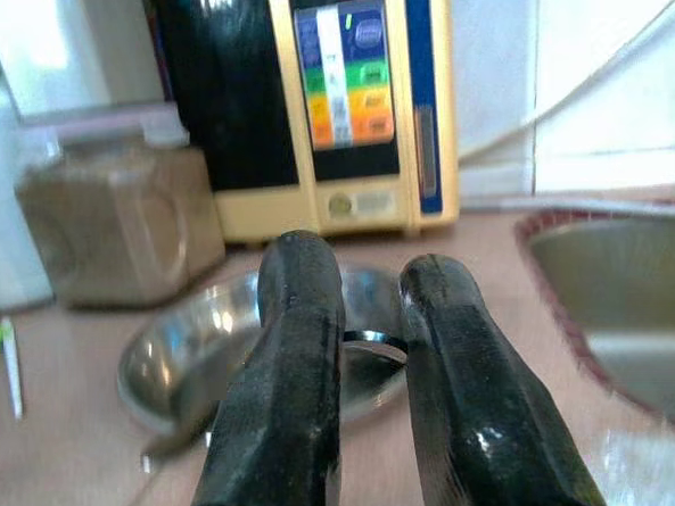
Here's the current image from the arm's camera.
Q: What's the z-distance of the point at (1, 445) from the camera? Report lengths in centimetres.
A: 22.6 cm
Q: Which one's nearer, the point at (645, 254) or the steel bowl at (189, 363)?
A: the steel bowl at (189, 363)
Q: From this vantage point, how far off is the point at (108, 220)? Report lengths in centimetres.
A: 32.0 cm
